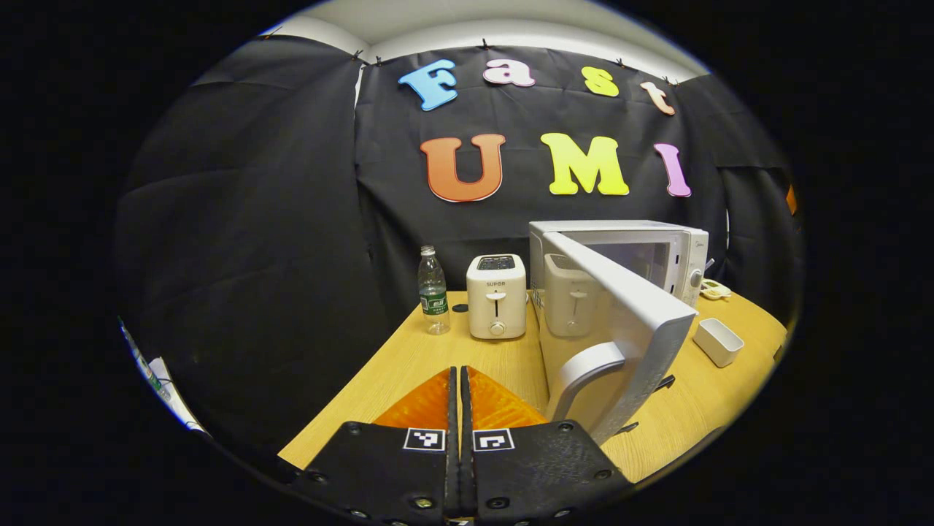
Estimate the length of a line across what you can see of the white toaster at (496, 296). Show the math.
Physical span: about 11.2 cm
Edge pixels: (468, 296), (526, 296)
Span in pixels = 526 - 468 = 58 px
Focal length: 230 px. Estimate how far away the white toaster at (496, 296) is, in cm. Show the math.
Depth = focal length * physical span / span in pixels = 230 * 11.2 / 58 = 44.4 cm
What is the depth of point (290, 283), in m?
0.543
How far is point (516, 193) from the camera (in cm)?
76.0
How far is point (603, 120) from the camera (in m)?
0.656
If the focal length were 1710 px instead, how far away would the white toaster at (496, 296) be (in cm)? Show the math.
Depth = focal length * physical span / span in pixels = 1710 * 11.2 / 58 = 330.2 cm
